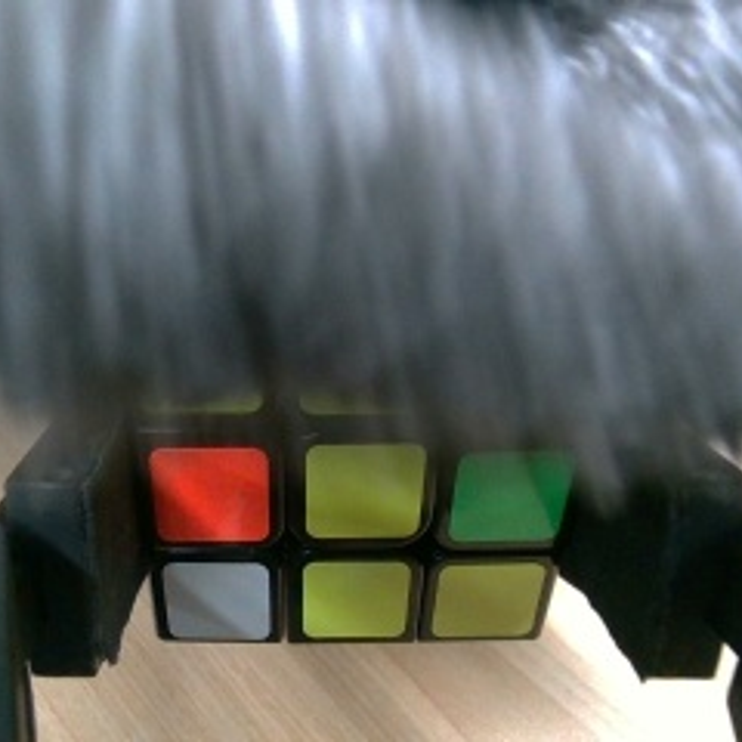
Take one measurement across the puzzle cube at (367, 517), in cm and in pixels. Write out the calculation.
Actual size ≈ 5.4 cm
Edge pixels: (149, 517), (564, 517)
Size in the image = 564 - 149 = 415 px
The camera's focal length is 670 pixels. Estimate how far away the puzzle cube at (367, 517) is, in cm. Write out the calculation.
Depth = focal length × actual size / size in the image = 670 × 5.4 / 415 = 8.7 cm
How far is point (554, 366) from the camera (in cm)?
6.4
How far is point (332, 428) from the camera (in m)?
0.081
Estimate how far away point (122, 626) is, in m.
0.080
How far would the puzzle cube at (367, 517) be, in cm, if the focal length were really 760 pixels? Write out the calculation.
Depth = focal length × actual size / size in the image = 760 × 5.4 / 415 = 9.9 cm
